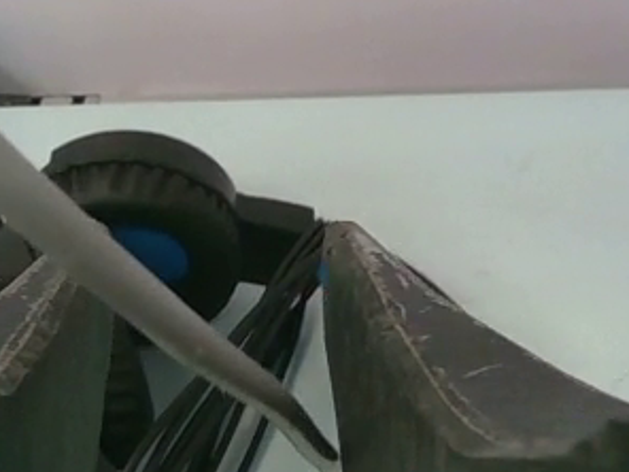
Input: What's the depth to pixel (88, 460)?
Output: about 0.124 m
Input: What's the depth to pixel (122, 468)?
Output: about 0.310 m
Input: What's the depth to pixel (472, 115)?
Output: about 0.576 m
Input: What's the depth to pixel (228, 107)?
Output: about 0.578 m
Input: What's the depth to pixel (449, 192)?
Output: about 0.517 m
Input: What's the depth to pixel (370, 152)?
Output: about 0.543 m
